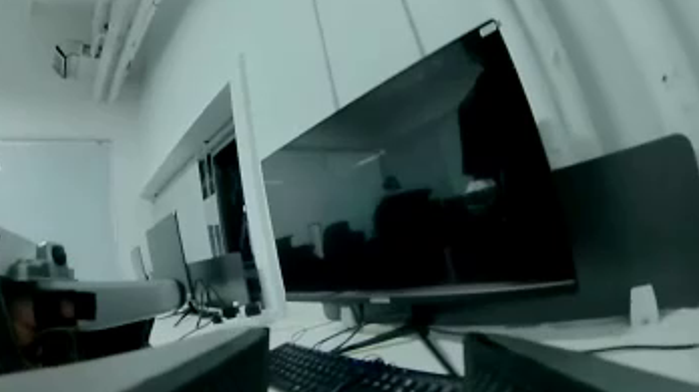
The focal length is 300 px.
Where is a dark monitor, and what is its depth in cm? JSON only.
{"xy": [422, 193], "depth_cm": 45.1}
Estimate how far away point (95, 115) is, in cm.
226.7
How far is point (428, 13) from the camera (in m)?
0.683
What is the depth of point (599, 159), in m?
0.377
